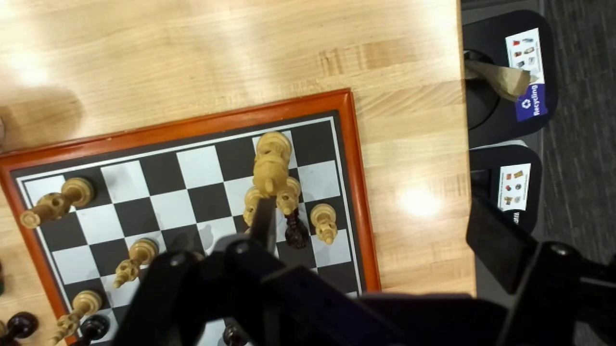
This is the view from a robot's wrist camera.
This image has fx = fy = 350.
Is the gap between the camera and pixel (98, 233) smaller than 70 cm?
yes
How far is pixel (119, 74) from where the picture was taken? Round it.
Somewhere near 36 cm.
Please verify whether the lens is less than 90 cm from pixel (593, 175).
no
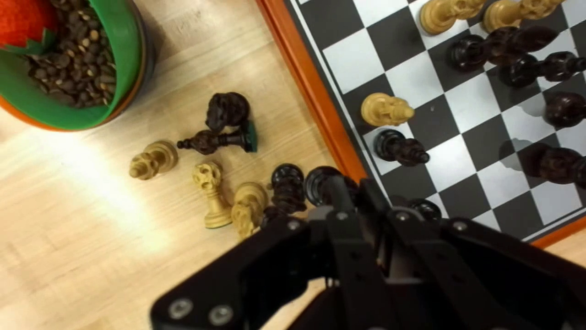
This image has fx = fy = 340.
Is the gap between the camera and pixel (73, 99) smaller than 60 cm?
yes
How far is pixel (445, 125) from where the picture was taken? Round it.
Somewhere near 29 cm.
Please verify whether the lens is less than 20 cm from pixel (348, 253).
yes
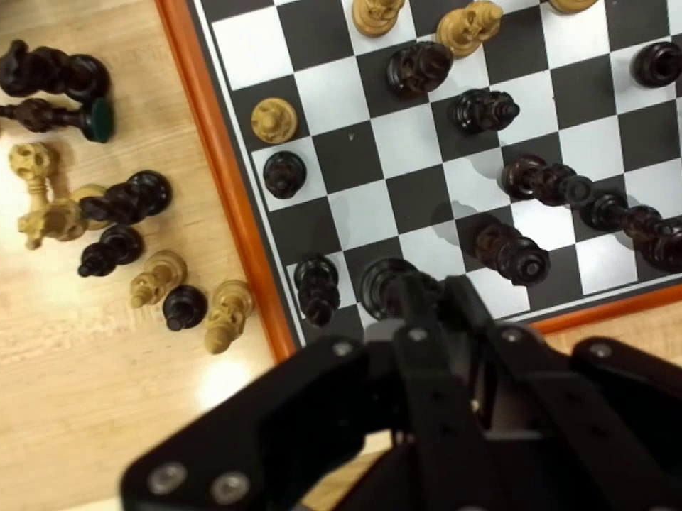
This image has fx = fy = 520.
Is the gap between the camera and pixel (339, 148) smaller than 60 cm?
yes
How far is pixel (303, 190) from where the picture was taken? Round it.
Somewhere near 34 cm.
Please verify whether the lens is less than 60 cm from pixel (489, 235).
yes
